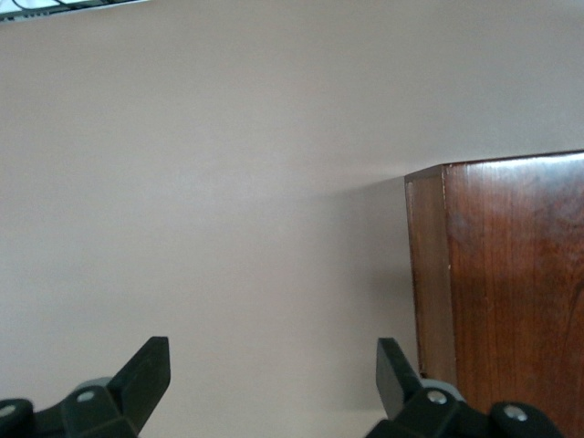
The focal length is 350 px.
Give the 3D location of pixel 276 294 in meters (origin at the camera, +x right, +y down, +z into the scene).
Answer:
(-0.032, 0.127, 0.630)

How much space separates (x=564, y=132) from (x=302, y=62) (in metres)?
0.44

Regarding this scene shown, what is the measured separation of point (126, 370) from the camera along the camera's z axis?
125 mm

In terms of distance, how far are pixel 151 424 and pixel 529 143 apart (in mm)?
841

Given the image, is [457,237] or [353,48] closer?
[457,237]

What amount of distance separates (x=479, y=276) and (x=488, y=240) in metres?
0.04

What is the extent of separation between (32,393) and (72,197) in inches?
15.94

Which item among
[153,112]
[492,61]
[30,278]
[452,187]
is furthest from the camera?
[30,278]

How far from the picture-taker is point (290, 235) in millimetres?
620

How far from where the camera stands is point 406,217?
1.950ft

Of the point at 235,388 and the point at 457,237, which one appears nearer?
the point at 457,237

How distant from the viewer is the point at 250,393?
2.128ft

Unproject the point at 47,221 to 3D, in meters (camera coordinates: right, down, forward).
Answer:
(-0.474, -0.003, 0.672)

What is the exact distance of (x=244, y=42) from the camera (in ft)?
1.99

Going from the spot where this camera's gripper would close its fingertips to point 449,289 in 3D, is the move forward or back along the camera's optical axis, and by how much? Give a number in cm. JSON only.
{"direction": "forward", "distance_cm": 22.9}

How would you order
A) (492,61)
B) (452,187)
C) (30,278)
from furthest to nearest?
(30,278)
(492,61)
(452,187)

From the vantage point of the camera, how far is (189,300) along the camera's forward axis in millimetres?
650

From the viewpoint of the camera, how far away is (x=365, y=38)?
582 mm

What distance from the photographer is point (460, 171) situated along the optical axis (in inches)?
14.89

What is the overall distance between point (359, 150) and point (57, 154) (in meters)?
0.56

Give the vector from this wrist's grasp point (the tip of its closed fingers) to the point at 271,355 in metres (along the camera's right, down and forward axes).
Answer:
(-0.032, 0.177, 0.474)

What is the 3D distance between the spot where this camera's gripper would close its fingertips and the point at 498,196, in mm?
324

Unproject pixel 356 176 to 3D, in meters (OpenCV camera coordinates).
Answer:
(0.104, -0.079, 0.599)

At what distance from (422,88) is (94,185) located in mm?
607

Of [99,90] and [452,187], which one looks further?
[99,90]

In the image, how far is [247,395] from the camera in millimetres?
649

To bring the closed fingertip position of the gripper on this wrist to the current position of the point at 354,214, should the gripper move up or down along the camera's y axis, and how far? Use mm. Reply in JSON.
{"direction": "up", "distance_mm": 76}
